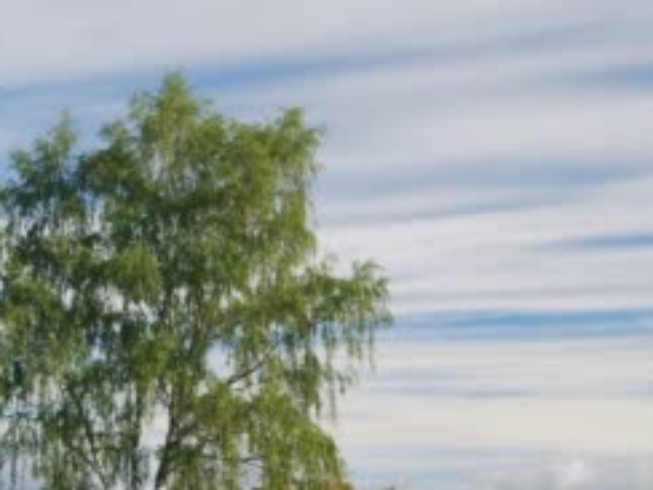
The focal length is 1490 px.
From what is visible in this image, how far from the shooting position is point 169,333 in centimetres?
3652

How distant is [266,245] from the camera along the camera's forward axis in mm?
37785

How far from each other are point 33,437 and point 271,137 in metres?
9.88

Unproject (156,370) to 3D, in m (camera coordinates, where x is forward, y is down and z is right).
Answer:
(35.43, 3.01, -4.08)

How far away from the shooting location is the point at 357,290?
37821 mm

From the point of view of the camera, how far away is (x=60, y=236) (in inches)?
1504

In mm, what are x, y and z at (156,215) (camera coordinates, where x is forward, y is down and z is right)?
(38009, -757, -4359)

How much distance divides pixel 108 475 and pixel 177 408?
101 inches

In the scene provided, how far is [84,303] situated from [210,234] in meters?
3.72

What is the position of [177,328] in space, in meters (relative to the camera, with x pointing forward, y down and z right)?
(37.23, 2.08, -3.74)

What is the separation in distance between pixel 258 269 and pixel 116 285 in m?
3.61

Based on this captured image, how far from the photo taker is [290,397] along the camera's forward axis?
3685 cm

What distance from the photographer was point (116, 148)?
38328mm

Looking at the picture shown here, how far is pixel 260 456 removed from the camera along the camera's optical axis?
36.2 meters

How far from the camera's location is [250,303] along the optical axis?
36991mm

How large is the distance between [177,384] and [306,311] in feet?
12.3

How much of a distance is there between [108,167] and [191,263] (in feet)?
11.3

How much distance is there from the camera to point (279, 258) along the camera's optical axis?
38067 millimetres
